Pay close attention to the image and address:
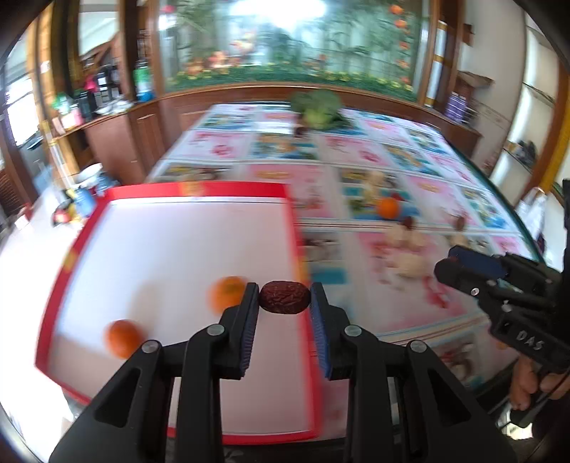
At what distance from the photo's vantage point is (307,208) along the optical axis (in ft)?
0.892

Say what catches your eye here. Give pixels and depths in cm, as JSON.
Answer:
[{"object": "wrinkled red date", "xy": [284, 296], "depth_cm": 10.7}, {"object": "red-rimmed white tray", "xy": [177, 235], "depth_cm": 22.0}]

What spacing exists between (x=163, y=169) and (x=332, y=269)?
0.301 meters

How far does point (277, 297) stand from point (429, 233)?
0.249 m

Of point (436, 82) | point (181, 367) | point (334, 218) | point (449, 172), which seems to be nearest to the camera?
point (181, 367)

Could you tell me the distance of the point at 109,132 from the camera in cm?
95.2

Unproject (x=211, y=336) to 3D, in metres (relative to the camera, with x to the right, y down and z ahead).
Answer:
(-0.026, 0.037, 0.071)

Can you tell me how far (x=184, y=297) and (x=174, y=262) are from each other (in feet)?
0.138

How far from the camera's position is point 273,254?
215 mm

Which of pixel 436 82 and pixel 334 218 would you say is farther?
pixel 436 82

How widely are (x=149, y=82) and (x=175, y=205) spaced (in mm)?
1292

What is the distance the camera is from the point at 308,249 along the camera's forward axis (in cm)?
22.8

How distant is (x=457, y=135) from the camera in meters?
1.055

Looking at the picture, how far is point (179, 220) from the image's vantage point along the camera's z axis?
23.5 centimetres

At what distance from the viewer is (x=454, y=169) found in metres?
0.406

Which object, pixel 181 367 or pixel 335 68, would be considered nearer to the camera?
pixel 181 367

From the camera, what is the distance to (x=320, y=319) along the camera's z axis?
84 millimetres

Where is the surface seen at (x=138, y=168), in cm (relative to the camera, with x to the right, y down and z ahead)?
(-97.8, -44.5, 120.1)
